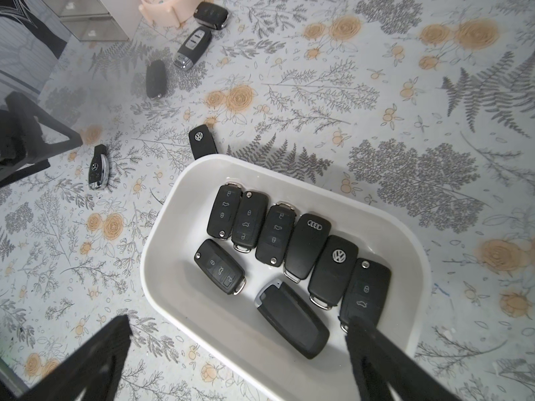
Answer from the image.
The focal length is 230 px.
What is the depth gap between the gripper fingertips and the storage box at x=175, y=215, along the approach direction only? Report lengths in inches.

approx. 6.7 in

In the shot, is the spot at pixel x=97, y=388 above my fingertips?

no

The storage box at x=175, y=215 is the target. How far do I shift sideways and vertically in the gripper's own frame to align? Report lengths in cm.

left by 7.6 cm / down by 4.7 cm

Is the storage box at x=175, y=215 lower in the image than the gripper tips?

no

